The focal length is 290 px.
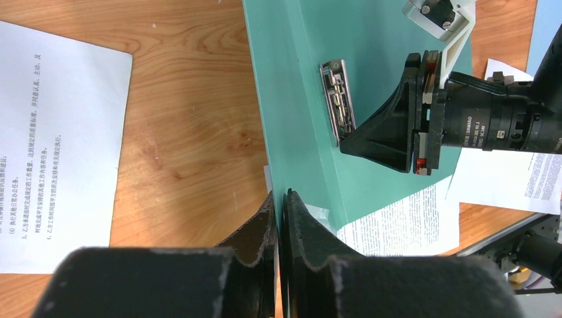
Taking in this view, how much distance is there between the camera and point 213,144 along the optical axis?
291 millimetres

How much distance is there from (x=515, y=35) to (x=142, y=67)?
0.490 m

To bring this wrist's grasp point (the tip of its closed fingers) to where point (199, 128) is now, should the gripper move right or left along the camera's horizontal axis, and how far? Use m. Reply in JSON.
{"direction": "left", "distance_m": 0.084}

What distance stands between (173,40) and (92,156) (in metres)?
0.128

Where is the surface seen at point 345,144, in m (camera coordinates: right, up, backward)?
(0.065, 0.019, -0.312)

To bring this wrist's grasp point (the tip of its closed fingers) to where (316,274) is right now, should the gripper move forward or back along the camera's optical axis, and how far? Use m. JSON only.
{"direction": "back", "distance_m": 0.107}

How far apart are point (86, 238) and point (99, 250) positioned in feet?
0.967

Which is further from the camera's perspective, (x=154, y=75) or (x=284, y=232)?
(x=154, y=75)

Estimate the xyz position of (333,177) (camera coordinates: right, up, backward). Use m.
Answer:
(0.058, -0.020, -0.349)

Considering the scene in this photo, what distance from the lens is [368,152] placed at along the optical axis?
1.000 ft

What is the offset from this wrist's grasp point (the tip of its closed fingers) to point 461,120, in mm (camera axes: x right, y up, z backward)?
(142, 50, -79)

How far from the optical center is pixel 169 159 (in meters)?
0.280

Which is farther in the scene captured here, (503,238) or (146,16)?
(503,238)

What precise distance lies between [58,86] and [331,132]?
26.2 centimetres

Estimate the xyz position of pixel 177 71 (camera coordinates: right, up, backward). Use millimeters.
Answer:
(-101, 84, -265)

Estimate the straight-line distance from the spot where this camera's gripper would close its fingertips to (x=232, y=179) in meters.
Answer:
0.167

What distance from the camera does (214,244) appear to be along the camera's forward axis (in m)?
0.316

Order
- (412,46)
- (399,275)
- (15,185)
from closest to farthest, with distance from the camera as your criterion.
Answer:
(399,275) → (15,185) → (412,46)

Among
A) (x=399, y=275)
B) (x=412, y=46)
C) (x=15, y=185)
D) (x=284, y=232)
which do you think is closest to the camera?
(x=399, y=275)

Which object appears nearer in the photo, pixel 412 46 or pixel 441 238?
pixel 412 46

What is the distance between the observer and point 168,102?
26.8cm

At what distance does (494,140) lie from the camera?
0.226 m

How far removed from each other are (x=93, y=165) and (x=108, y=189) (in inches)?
0.98

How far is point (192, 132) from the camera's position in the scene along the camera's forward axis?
0.924ft

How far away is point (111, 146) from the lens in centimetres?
25.9

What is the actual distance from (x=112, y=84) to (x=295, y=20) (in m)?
0.183

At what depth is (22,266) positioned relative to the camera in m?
0.256
